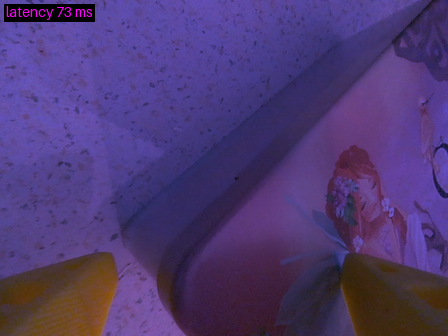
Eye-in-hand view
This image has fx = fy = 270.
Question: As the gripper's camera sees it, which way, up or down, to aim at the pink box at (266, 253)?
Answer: up

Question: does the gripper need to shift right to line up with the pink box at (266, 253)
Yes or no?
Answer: yes

